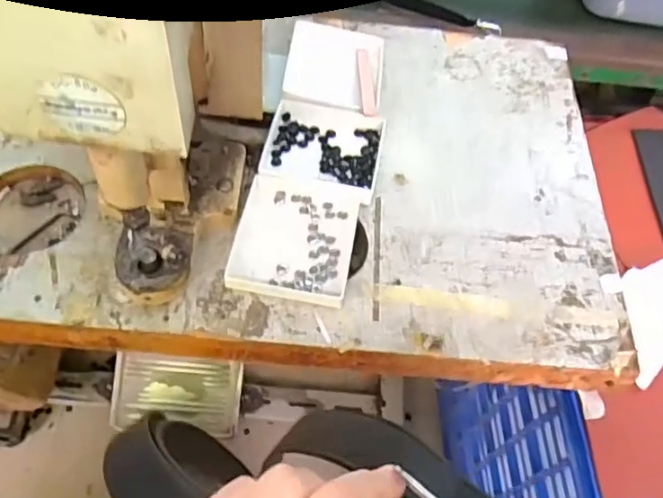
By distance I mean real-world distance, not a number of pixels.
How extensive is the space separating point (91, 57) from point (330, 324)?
0.341m

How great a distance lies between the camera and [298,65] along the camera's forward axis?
74.0 centimetres

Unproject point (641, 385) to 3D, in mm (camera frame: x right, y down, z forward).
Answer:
(384, 168, 713)

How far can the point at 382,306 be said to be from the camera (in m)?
0.595

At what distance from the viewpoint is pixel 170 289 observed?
553 mm

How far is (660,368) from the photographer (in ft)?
2.424

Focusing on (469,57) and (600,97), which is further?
(600,97)

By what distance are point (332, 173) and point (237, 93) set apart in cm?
14.2

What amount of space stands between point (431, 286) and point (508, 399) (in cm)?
38.1

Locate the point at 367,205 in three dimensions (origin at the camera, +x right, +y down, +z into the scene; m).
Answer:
(0.041, -0.049, 0.655)

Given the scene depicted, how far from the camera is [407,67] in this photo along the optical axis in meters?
0.789

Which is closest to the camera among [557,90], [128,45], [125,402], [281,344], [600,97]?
[128,45]

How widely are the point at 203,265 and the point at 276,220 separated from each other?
0.094 m

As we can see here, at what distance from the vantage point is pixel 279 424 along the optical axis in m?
1.231

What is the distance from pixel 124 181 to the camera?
0.431 metres

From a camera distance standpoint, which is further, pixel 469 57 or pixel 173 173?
pixel 469 57

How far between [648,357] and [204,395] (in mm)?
841

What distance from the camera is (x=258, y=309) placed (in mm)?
580

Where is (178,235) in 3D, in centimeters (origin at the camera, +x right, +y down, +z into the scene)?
(-15.6, -1.3, 58.7)

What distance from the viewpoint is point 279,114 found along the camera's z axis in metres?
0.712

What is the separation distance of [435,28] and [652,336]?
1.740 feet

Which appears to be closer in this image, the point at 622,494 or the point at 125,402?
the point at 622,494

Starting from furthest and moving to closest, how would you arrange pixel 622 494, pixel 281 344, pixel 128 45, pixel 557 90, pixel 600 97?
pixel 600 97, pixel 557 90, pixel 622 494, pixel 281 344, pixel 128 45
